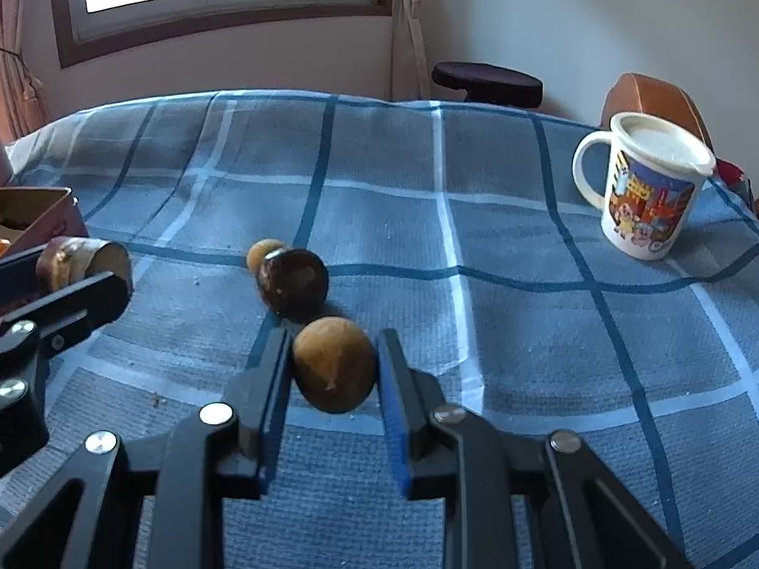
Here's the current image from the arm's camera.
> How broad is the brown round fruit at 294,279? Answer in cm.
4.0 cm
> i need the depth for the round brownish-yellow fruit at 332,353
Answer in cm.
10.6 cm
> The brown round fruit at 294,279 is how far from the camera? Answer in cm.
20.8 cm
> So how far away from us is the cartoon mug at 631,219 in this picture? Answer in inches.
9.3 in
